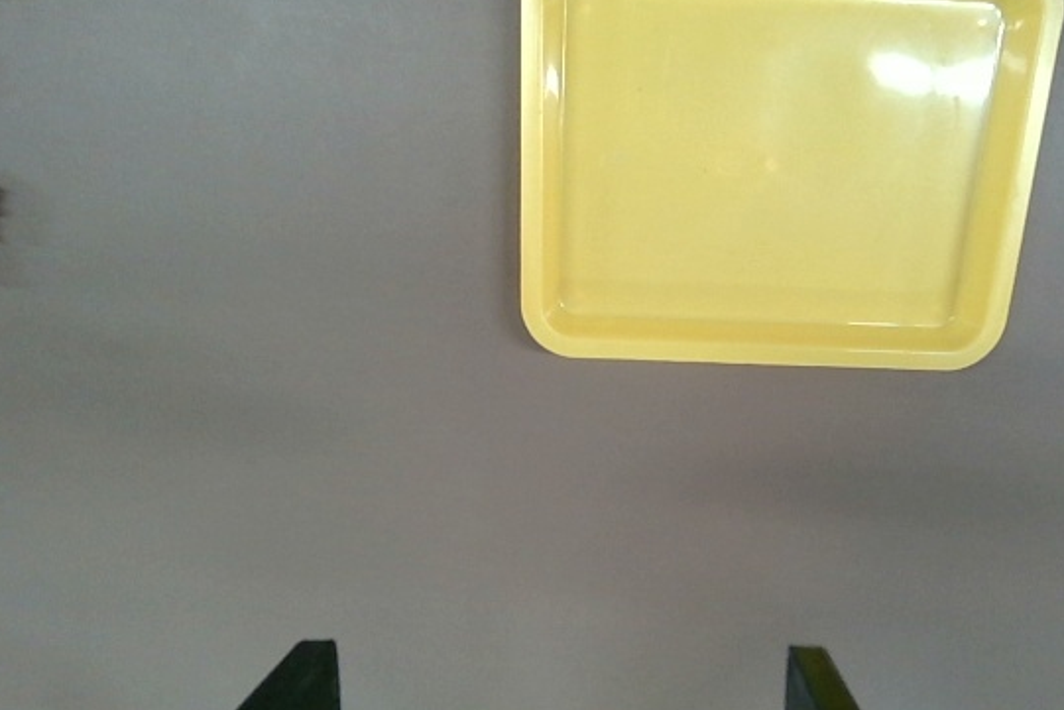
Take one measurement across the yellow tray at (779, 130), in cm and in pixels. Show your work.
True span ≈ 33.1 cm
Edge pixels: (521, 139), (1034, 161)
Span in pixels = √((1034 − 521)² + (161 − 139)²) = 513 px
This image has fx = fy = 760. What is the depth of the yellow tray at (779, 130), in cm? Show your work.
Depth = focal length × true span ÷ span in pixels = 760 × 33.1 ÷ 513 = 49.0 cm
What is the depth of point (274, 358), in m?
0.553
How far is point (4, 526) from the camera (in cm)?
59.1
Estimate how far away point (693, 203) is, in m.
0.522
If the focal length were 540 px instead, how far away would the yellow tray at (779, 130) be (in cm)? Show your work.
Depth = focal length × true span ÷ span in pixels = 540 × 33.1 ÷ 513 = 34.8 cm
